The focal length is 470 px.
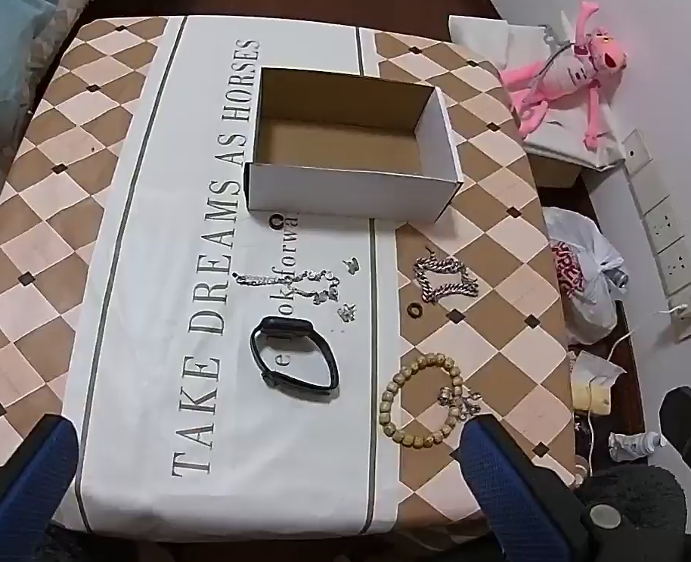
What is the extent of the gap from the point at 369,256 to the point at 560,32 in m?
0.972

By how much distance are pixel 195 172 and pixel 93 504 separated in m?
0.307

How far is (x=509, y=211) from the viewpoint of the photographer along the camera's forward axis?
468mm

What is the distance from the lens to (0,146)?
42.3cm

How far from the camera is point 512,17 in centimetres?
123.2

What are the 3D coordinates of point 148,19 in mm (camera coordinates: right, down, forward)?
(-244, -347, 498)

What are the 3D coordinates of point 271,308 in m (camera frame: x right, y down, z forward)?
(-0.060, 0.023, 0.374)

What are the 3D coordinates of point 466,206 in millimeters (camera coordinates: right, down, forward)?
(124, -74, 458)

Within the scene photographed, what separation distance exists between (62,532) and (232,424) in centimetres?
17.8

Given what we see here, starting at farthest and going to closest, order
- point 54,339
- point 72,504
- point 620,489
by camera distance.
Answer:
point 620,489 > point 54,339 > point 72,504

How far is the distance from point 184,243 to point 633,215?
923mm

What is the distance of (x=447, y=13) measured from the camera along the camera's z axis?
1388mm

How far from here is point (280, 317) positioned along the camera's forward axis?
1.113ft

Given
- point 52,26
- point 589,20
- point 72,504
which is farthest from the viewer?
point 589,20

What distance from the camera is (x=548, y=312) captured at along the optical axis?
0.427 m

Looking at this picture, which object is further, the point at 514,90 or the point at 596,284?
the point at 514,90

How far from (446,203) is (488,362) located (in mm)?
144

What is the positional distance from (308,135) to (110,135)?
204mm

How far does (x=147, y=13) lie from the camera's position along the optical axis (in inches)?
44.21

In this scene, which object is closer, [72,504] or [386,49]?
[72,504]

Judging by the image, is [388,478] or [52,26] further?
[52,26]

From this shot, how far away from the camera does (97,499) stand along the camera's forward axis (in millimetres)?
284

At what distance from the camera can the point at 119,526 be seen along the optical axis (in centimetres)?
29.4
